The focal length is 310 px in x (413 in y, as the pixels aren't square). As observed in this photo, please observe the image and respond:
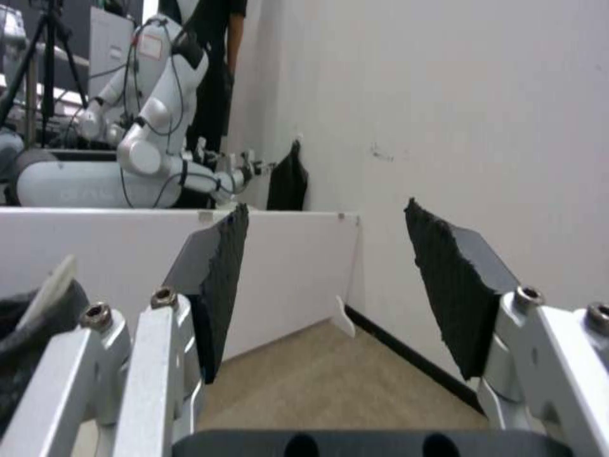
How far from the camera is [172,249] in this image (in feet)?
2.700

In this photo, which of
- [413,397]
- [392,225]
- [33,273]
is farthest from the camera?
[392,225]

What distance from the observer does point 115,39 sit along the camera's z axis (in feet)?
7.801

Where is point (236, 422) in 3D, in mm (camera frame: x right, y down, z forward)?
(-195, 414, 866)

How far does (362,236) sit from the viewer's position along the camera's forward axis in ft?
4.955

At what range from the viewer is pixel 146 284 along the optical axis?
79.1 centimetres

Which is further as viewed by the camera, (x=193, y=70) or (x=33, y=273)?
(x=193, y=70)

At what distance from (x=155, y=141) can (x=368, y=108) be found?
0.961 meters

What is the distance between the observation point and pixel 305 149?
175.9 centimetres

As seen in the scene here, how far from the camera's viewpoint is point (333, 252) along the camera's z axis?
1389 millimetres

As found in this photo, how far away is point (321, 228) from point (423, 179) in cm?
46.9

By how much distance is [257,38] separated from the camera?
2.069 meters

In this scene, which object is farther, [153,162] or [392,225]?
[392,225]

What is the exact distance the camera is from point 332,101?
1642mm

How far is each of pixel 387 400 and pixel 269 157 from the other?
4.212 feet

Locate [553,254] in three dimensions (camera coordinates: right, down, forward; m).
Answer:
(0.834, 0.068, 1.022)

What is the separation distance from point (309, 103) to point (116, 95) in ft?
3.107

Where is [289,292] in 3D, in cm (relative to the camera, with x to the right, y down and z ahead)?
(-6.1, 19.2, 121.5)

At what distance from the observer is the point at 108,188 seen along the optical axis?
3.512 ft

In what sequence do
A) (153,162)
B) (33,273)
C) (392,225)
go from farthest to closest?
(392,225), (153,162), (33,273)

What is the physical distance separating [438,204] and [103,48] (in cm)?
256.1

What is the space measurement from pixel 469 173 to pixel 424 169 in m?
0.179

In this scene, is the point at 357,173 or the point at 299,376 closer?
the point at 299,376
